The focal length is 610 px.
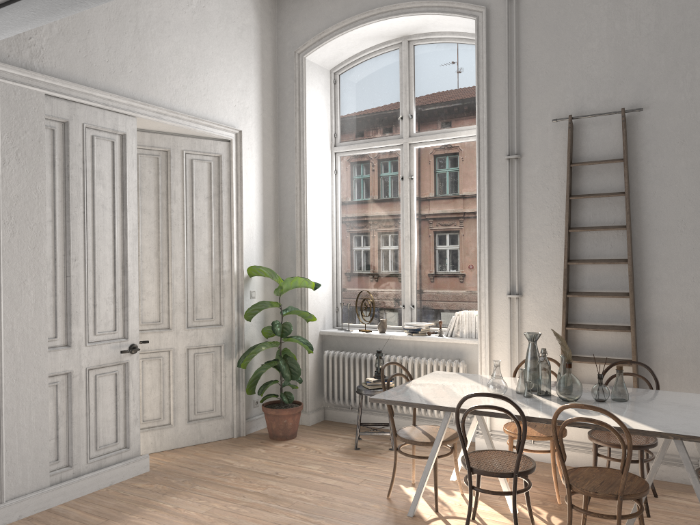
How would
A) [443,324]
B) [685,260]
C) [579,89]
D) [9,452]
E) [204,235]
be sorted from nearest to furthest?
[9,452] < [685,260] < [579,89] < [204,235] < [443,324]

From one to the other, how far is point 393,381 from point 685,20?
12.4 feet

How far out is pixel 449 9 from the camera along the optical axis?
17.5 feet

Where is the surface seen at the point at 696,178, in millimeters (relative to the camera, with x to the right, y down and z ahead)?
(2511, -650, 4397)

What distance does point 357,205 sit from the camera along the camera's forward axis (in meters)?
6.44

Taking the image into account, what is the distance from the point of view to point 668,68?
4.48m

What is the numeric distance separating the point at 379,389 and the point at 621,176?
2.65 m

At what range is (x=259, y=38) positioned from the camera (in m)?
6.09

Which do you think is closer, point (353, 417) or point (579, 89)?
point (579, 89)

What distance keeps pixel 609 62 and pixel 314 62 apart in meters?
2.91

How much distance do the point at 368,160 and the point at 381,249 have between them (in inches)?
37.3

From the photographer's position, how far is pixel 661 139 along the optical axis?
451 cm

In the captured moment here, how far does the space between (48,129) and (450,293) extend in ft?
12.2

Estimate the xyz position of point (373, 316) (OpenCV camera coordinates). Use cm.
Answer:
(24, 49, 606)

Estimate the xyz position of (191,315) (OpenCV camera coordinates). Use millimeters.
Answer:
(-1442, 435, 5525)

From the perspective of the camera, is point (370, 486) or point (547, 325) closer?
point (370, 486)

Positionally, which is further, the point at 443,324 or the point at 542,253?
the point at 443,324

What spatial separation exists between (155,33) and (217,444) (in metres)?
3.60

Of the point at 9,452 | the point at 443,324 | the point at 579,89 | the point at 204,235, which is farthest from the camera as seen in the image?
the point at 443,324

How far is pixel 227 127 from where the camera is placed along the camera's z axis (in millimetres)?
5632

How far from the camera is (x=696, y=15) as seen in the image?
14.4 ft

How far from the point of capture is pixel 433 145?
598cm

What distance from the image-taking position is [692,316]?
14.5 feet
